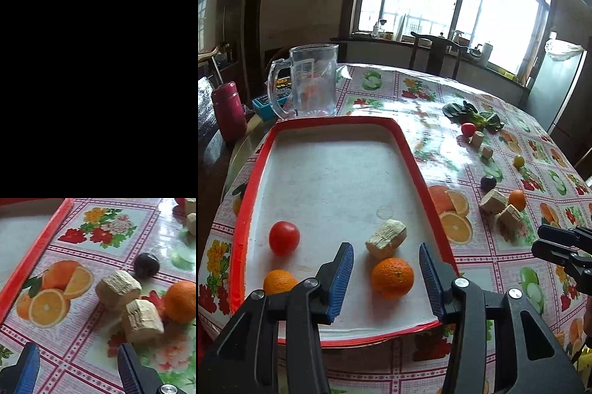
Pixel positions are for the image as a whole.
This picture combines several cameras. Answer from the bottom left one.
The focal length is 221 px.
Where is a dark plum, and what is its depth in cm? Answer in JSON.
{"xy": [147, 265], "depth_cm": 20.6}
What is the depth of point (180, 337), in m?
0.169
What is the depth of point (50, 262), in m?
0.271
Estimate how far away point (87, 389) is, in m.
0.162
